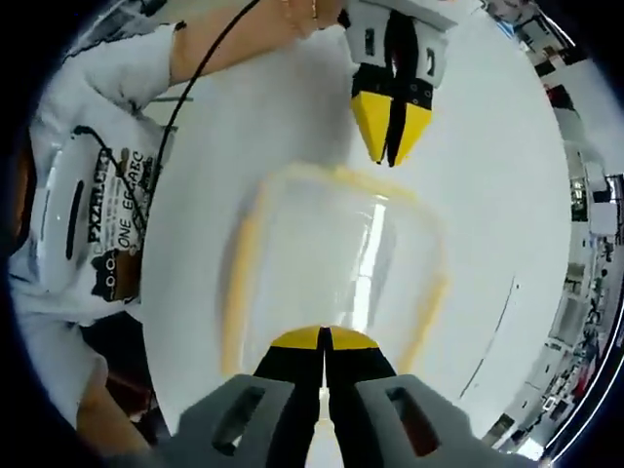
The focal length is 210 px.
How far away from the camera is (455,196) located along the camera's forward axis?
0.221m

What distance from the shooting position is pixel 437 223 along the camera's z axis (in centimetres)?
21.7

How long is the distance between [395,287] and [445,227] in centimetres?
9.6

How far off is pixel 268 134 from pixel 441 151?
0.208 m

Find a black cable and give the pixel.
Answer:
(184, 92)

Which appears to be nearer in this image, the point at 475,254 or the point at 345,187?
the point at 345,187

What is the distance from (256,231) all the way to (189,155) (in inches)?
4.45

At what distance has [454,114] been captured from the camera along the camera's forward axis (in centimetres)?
22.0

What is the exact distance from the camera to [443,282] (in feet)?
0.732

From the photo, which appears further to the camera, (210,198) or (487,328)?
(487,328)

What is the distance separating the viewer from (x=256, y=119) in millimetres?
180

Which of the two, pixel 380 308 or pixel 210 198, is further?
pixel 380 308

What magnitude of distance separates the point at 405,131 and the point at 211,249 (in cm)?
19.2

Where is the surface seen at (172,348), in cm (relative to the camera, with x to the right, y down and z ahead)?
(-18.5, 13.5, 17.2)

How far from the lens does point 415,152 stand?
0.209m

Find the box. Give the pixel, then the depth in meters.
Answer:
(336, 258), 0.198 meters

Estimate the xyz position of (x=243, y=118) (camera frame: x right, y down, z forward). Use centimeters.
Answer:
(-8.4, -12.4, 17.7)

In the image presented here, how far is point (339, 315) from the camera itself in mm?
202

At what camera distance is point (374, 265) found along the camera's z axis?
0.205m
